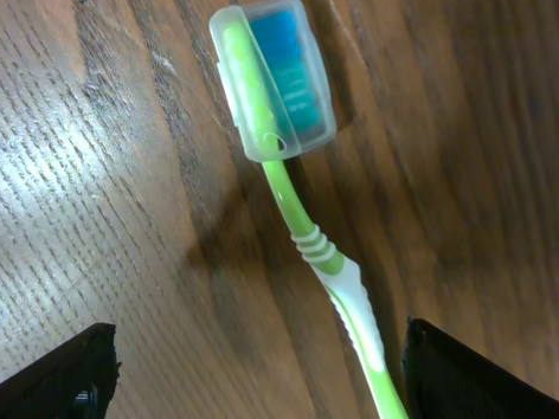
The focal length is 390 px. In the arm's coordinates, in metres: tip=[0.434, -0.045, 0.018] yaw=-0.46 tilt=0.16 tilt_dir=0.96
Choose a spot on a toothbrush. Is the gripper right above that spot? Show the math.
Toothbrush: pixel (274, 98)
Going straight down, the gripper lands at: (247, 286)
Gap right in the picture ≈ 0.006 m
Gap up in the picture ≈ 0.058 m
Picture right, in the arm's axes = (cos(yaw), sin(yaw)) = (cos(-0.46), sin(-0.46)) = (0.896, -0.444)
Picture up, in the arm's axes = (-sin(yaw), cos(yaw)) = (0.444, 0.896)
Move = gap right × picture right + gap up × picture up = 0.006 × (0.896, -0.444) + 0.058 × (0.444, 0.896) = (0.031, 0.049) m
New position = tip + move = (0.434, -0.045) + (0.031, 0.049) = (0.465, 0.004) m
Length of the move = √(0.031² + 0.049²) = 0.058 m
Lined up (within 0.02 m)? 0.058 ≥ 0.02, so no
